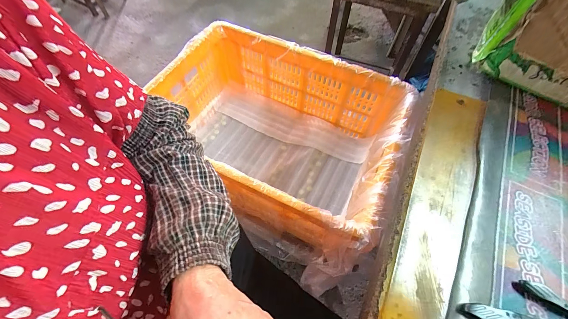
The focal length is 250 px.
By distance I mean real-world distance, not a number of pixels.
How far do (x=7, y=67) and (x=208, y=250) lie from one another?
16.8 centimetres

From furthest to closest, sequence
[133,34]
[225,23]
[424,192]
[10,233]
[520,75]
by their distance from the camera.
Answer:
[133,34] > [225,23] > [520,75] > [424,192] > [10,233]

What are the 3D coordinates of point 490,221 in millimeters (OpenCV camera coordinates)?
(191, 58, 235)

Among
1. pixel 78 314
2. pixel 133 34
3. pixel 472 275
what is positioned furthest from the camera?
pixel 133 34

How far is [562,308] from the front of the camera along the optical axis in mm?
196

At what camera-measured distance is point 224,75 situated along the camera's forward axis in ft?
2.446

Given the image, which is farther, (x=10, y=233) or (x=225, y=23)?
(x=225, y=23)

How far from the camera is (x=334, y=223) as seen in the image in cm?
37.2

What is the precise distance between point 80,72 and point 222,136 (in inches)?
20.10

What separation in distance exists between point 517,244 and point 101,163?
0.363 metres

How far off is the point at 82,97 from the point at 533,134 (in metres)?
0.447

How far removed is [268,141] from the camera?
68.6 centimetres

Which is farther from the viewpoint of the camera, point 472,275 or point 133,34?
point 133,34

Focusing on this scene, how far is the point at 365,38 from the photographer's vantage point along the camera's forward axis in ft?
5.025

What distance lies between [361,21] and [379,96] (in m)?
1.221

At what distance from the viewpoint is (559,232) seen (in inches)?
9.25

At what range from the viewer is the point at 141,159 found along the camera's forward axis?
266mm

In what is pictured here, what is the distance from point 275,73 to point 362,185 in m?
0.383

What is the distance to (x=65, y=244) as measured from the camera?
0.552 feet

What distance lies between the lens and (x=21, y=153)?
0.151 m

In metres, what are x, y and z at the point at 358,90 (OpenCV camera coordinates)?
(0.169, -0.156, 0.575)

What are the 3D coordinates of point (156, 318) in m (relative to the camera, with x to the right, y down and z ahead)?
(-0.125, 0.156, 0.249)

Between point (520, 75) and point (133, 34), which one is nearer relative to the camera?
point (520, 75)
